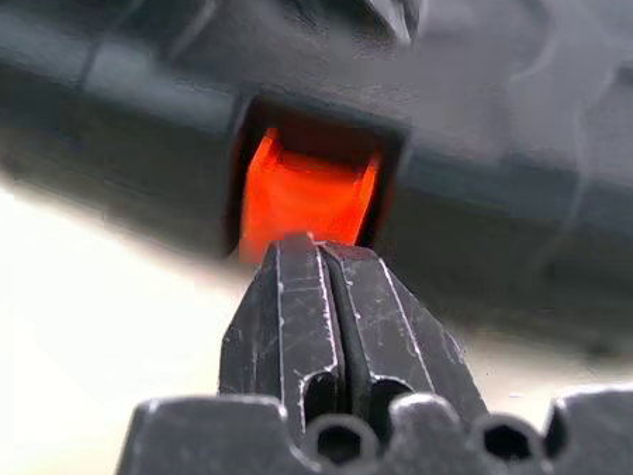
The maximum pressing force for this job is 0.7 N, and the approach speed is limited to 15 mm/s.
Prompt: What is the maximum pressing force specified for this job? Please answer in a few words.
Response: 0.7 N

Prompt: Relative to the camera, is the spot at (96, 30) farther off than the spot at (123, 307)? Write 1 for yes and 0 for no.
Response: 0

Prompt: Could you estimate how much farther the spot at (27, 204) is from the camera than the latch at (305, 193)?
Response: 0.045 m

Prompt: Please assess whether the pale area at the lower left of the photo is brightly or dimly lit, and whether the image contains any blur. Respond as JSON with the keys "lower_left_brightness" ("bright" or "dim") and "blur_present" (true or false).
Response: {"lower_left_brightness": "bright", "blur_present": true}

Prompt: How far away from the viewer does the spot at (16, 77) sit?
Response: 0.124 m

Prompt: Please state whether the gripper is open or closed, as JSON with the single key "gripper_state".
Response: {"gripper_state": "closed"}

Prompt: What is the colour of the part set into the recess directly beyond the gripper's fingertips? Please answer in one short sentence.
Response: The part is bright orange-red.

